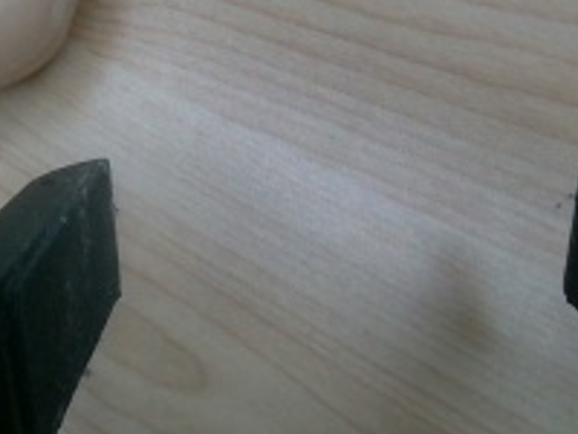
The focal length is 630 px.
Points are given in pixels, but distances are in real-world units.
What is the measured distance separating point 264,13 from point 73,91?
0.043 metres

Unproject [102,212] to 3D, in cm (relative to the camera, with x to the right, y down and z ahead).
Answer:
(-2.7, -0.1, 9.0)

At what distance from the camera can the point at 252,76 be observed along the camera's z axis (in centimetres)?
13.0

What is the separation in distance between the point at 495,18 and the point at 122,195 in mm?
89

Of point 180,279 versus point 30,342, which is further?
point 180,279

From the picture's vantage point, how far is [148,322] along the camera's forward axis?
119 mm

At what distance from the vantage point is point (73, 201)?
8.2 centimetres

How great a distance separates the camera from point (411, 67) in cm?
13.2

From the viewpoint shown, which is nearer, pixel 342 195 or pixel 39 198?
pixel 39 198

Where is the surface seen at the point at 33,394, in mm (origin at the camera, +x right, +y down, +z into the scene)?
(-28, 19, 69)

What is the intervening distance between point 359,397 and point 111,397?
4.5cm

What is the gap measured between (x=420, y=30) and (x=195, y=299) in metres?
0.074

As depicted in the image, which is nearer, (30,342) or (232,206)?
(30,342)

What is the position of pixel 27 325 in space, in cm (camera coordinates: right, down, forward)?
(-2.8, 1.1, 6.8)

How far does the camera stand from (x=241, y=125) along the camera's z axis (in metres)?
0.128

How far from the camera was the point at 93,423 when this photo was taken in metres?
0.115

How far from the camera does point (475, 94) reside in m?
0.132

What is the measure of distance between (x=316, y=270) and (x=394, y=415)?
30mm

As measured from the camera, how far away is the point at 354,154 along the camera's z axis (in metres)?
0.128

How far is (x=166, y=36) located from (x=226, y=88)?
0.018 m

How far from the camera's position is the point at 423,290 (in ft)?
0.401
